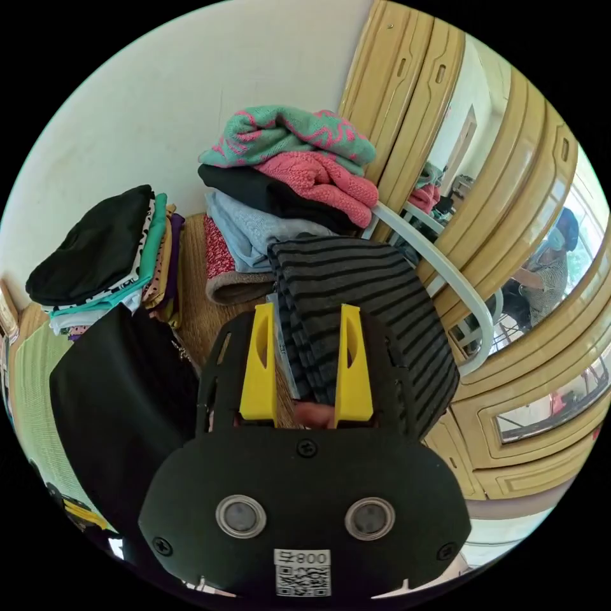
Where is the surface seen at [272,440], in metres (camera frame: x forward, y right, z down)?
(0.046, -0.011, 0.040)

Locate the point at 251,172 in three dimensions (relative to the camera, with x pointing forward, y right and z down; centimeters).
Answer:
(29.0, -11.8, -28.3)

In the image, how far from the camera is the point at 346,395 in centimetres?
6.6

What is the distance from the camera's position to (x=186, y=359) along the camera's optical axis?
22.1 cm

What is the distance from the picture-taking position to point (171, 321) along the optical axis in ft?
1.053

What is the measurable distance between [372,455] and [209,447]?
51 mm

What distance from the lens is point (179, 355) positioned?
0.216 meters

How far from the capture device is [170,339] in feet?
0.723

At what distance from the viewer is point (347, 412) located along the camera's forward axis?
2.38 inches

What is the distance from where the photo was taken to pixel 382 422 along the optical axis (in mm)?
56

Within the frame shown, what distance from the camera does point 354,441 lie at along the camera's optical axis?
0.046 meters

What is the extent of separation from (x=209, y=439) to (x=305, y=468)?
0.032 metres

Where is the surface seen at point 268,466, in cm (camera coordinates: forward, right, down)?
(3.9, -1.2, 4.5)

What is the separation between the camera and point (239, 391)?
0.214 feet

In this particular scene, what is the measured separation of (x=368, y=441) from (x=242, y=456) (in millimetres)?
39
